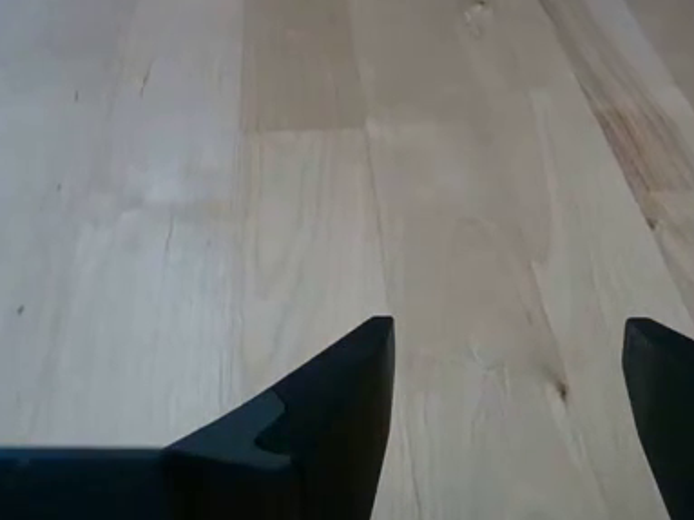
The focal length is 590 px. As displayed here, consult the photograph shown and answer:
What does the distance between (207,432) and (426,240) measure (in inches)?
5.13

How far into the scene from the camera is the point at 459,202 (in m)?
0.198

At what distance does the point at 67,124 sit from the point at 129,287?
0.255 ft

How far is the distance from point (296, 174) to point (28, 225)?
83 millimetres

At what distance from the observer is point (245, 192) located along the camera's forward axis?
0.203m

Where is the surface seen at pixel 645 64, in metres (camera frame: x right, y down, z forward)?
(0.133, -0.088, 0.243)

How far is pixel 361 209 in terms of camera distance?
197mm

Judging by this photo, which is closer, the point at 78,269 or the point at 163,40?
the point at 78,269

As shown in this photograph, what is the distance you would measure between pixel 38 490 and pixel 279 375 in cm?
12.6

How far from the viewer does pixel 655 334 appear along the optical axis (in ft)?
0.291

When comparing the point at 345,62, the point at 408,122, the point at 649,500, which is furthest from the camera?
the point at 345,62

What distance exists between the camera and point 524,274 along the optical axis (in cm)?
18.0

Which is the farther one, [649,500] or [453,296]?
[453,296]

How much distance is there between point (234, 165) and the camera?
210mm

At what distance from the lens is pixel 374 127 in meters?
0.221

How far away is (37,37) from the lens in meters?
0.253

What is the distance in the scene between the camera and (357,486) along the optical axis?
3.25 inches

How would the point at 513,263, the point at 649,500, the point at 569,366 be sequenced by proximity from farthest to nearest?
the point at 513,263, the point at 569,366, the point at 649,500

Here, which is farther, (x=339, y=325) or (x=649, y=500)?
(x=339, y=325)

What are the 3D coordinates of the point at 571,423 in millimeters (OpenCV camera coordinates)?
(61, 44, 152)

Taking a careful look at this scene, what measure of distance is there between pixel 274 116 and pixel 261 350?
9.6 cm

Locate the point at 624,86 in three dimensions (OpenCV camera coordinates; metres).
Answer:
(0.118, -0.075, 0.234)
